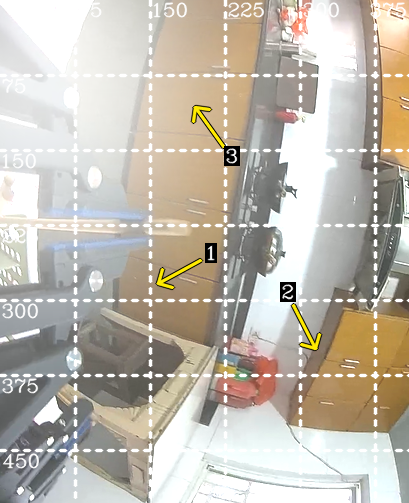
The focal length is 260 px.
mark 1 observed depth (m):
1.49
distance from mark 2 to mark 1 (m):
1.28
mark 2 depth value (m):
1.76
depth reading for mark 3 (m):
1.21
